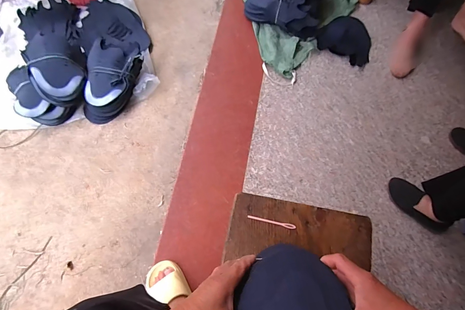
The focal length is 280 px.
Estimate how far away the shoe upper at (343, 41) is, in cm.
114.5
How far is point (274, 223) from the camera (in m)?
0.455
